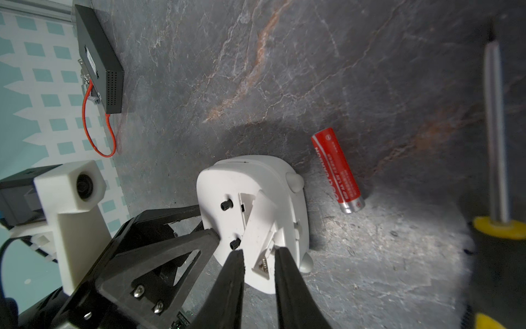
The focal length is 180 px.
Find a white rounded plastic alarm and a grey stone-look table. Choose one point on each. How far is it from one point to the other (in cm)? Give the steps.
White rounded plastic alarm: pixel (256, 176), depth ≈ 12.1 cm
Grey stone-look table: pixel (313, 71), depth ≈ 11.5 cm
Offset in the image plane ≈ 7.1 cm
Depth offset = 12.1 - 11.5 = 0.6 cm
Distance = √(offset in the image plane² + depth offset²) = √(7.1² + 0.6²) = 7.1 cm
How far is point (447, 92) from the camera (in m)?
0.080
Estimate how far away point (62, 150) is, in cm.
49.9
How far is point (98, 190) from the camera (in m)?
0.150
